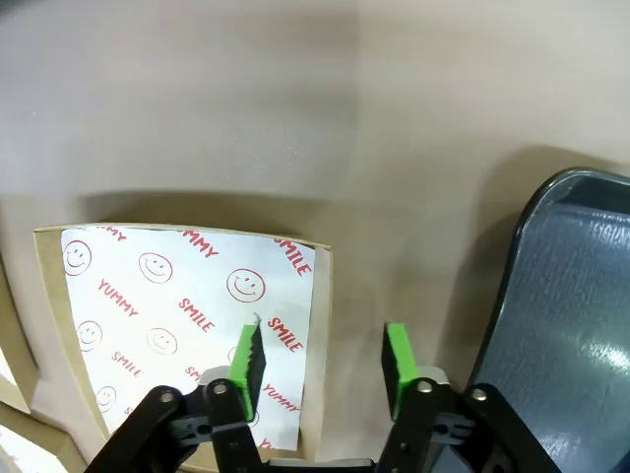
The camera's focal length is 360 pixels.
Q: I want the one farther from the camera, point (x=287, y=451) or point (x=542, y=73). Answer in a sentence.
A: Given point (x=287, y=451) and point (x=542, y=73), the farther one from the lens is point (x=287, y=451).
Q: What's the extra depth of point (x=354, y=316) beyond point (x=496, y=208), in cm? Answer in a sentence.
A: Seen from the camera, point (x=354, y=316) lies further off than point (x=496, y=208) by about 2.1cm.
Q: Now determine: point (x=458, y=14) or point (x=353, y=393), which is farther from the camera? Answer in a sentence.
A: Between point (x=353, y=393) and point (x=458, y=14), the one that lies farther from the camera is point (x=353, y=393).
